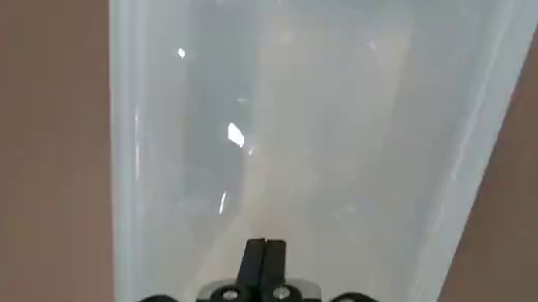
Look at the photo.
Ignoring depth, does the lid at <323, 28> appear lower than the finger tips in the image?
No.
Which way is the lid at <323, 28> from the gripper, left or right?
Right, that's it.
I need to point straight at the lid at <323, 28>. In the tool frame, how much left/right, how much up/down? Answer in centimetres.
The gripper should go 2.8 centimetres right and 9.7 centimetres up.
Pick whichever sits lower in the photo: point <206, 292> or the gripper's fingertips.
In the photo, point <206, 292> appears lower than the gripper's fingertips.
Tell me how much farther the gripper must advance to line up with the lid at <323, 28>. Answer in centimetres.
Around 10.7 centimetres to go.
